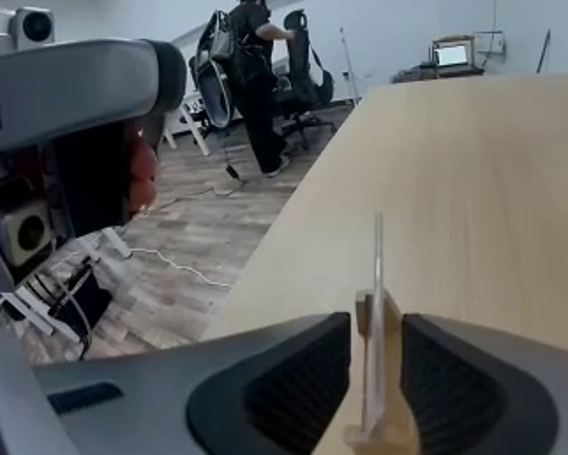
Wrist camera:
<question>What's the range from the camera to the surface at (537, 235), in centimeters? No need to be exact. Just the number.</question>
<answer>19</answer>
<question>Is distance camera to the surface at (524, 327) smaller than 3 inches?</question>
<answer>no</answer>
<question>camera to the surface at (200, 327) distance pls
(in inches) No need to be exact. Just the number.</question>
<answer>55</answer>
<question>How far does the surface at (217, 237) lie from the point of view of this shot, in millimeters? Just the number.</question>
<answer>1916</answer>
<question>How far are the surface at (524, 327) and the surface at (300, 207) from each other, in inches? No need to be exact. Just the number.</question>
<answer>13</answer>
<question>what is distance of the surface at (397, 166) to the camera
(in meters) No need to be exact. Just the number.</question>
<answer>0.38</answer>
